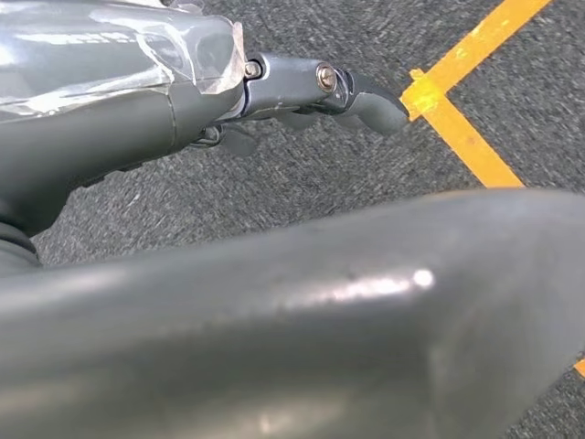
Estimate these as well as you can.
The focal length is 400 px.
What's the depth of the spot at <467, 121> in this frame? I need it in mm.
520
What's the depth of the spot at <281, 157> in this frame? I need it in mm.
636
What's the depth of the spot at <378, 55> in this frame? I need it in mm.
547
